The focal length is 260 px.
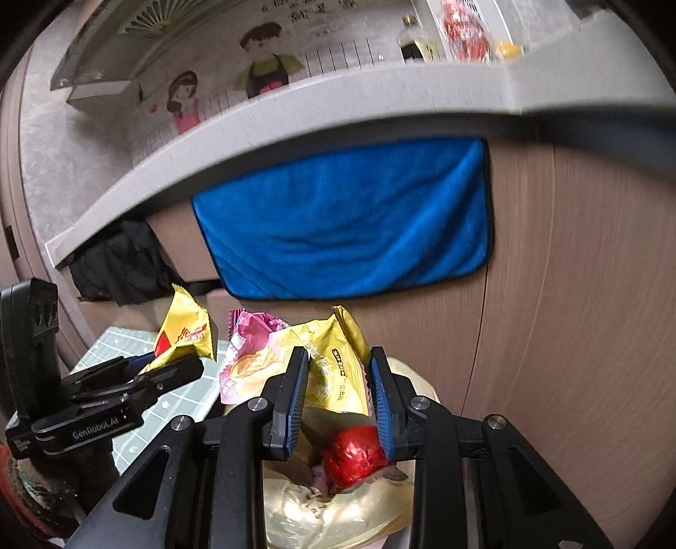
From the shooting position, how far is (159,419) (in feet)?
0.938

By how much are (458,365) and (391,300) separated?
15.9 cm

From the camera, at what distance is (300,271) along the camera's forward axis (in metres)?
0.315

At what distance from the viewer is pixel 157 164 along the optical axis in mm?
262

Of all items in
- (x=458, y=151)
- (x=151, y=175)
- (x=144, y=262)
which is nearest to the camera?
(x=458, y=151)

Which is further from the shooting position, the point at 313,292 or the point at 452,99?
the point at 313,292

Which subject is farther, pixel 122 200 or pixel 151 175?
pixel 122 200

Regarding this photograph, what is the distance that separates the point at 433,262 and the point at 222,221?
0.850ft

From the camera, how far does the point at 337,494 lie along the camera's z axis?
178 millimetres

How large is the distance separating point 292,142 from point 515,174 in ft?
0.781

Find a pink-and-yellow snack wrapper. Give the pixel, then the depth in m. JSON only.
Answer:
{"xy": [321, 372], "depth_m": 0.116}

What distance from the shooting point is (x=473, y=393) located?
37.5 cm

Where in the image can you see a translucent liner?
(338, 515)

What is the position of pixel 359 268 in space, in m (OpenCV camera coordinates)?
(0.027, -0.020, 0.297)

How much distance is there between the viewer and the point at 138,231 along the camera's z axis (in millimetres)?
338

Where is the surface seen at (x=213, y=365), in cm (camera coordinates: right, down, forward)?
(-19.8, 12.7, 37.2)

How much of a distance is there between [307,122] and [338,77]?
0.054 metres

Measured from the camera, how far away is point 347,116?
0.662ft

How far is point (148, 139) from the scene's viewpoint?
2.702 feet
